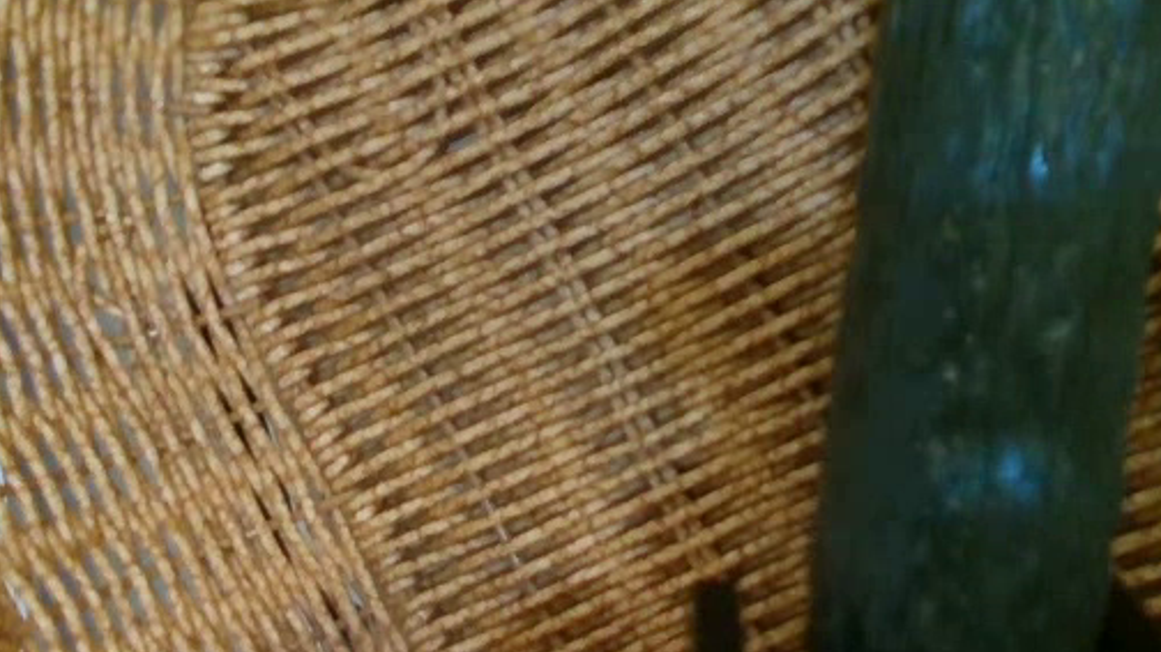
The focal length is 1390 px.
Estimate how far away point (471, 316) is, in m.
0.25
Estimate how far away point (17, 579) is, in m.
0.23
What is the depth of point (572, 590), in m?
0.25
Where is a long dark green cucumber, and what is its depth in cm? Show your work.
Pixel: (1017, 319)
Opposite edges: (839, 332), (1138, 373)
Apparent size = √((1138 − 839)² + (373 − 332)²) = 302 px
Real size ≈ 3.9 cm
Distance = focal length × real size / apparent size = 1390 × 3.9 / 302 = 18.0 cm
